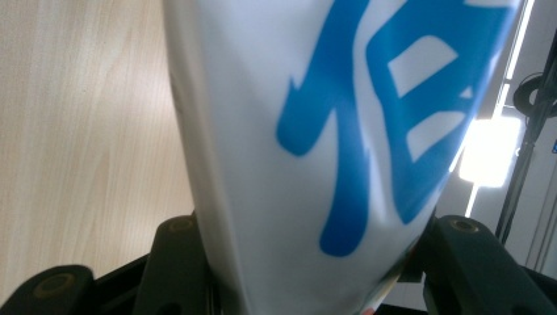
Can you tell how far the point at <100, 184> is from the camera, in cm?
19.7

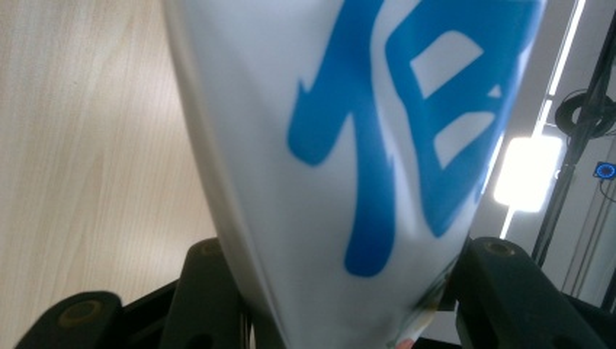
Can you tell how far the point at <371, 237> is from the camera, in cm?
6.3

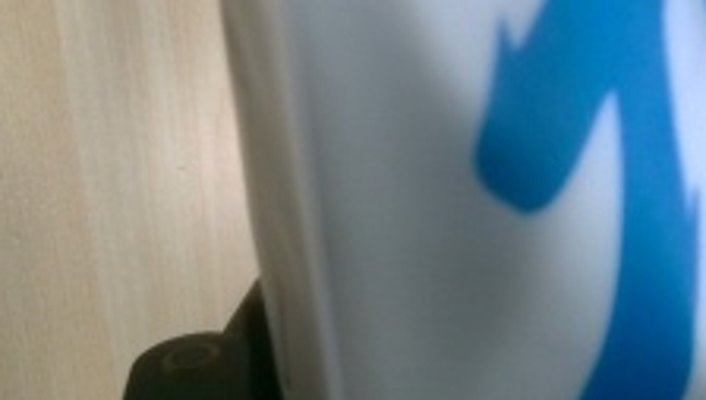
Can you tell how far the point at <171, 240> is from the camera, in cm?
20.0

